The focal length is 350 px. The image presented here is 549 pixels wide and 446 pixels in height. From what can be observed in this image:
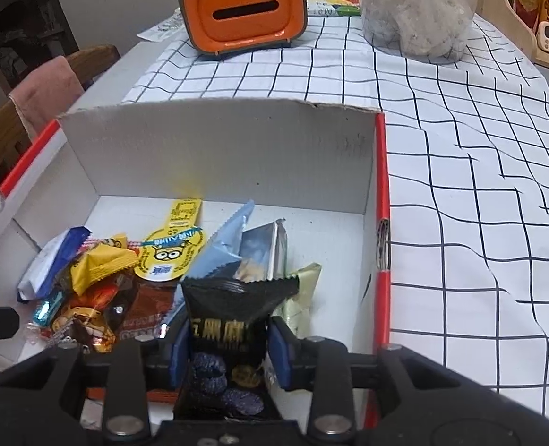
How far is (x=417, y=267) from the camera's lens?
270 mm

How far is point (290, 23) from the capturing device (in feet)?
1.637

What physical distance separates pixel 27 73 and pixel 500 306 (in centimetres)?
367.7

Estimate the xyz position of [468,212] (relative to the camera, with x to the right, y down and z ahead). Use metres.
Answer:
(0.186, -0.012, 0.299)

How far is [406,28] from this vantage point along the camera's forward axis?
458mm

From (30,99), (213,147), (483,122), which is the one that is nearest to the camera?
(213,147)

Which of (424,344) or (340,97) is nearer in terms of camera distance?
(424,344)

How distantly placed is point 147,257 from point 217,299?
127 millimetres

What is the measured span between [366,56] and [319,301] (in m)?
0.391

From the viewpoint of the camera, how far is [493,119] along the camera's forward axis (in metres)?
0.390

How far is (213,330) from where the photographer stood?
0.128 metres

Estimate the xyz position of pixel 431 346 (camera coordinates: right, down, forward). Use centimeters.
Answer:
(11.7, 8.7, 22.9)

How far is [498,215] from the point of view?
0.289 m

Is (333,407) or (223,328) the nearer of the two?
(333,407)

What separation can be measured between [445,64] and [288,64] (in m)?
0.256

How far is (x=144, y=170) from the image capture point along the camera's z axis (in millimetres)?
311

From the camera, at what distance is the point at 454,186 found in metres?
0.319

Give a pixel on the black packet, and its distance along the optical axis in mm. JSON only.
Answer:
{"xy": [232, 327], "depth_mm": 128}
